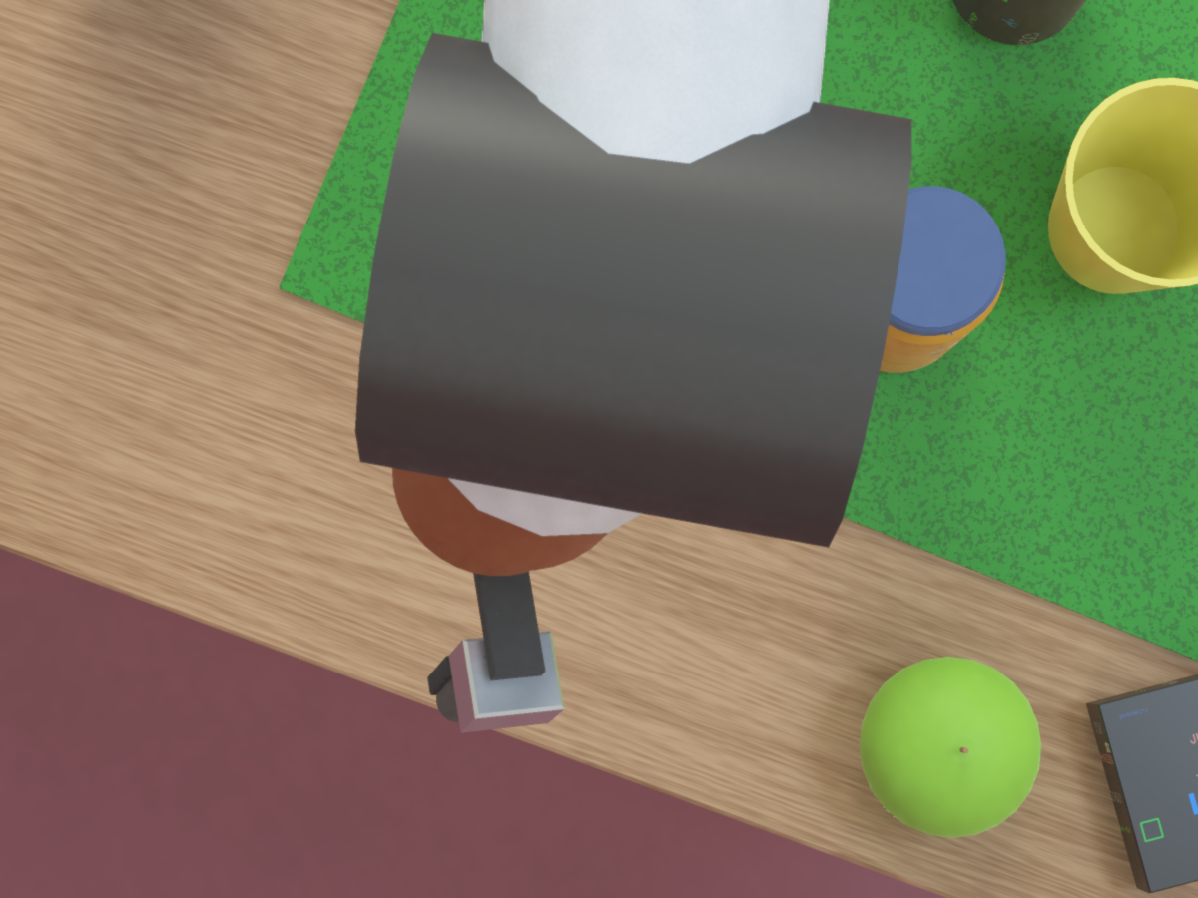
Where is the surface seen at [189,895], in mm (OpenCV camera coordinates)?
(-346, 377, 2032)

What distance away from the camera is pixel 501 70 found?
1.806ft

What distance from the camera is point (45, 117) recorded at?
114.6 centimetres

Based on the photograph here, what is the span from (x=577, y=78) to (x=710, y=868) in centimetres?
156.4

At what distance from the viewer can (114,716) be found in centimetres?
204.4

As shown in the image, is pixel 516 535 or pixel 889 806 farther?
pixel 889 806

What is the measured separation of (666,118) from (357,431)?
0.330ft

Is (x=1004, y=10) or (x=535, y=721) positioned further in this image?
(x=1004, y=10)

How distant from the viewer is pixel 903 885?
203.4 centimetres

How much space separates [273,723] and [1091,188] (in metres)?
1.099

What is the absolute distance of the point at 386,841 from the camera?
203.6 centimetres

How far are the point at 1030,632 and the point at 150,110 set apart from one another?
19.05 inches

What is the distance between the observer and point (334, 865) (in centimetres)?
203.4

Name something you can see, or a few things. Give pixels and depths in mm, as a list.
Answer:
- cup (1132, 192): 1138 mm

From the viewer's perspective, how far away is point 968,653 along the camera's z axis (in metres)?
1.126

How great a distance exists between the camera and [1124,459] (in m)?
1.131

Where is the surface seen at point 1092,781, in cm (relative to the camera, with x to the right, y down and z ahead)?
(23.0, 15.5, 112.1)

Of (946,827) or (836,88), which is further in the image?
(836,88)
